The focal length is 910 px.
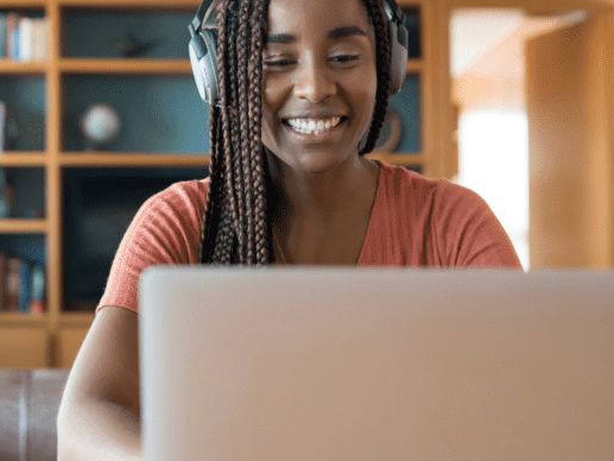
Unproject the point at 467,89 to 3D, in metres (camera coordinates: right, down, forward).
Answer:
(1.48, -1.30, 8.56)

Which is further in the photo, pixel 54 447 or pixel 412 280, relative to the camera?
pixel 54 447

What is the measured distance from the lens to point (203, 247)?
3.90ft

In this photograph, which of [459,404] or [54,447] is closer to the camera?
[459,404]

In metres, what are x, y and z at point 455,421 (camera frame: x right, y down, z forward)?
(0.08, 0.11, 0.52)

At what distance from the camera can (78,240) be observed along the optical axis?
466 cm

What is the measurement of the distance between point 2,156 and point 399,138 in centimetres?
204

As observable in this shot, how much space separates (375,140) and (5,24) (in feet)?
11.6

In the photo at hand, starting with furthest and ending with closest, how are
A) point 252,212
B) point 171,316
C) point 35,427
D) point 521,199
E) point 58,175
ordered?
point 521,199 > point 58,175 > point 35,427 > point 252,212 > point 171,316

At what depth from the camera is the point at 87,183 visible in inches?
183

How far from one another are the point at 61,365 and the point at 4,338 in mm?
310

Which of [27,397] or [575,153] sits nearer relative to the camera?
[27,397]

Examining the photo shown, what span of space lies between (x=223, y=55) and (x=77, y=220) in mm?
3659

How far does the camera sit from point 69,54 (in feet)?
15.5

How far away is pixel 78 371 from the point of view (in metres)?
1.00

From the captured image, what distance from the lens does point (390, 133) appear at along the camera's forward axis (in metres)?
4.87

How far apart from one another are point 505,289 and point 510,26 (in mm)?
5892

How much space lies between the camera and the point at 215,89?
3.93 feet

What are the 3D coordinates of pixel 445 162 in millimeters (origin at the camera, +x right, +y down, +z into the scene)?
(682, -338, 4559)

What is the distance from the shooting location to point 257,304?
0.50 m

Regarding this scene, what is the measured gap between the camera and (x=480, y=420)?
521 mm

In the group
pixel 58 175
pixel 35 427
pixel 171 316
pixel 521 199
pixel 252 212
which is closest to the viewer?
pixel 171 316

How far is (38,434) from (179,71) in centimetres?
327
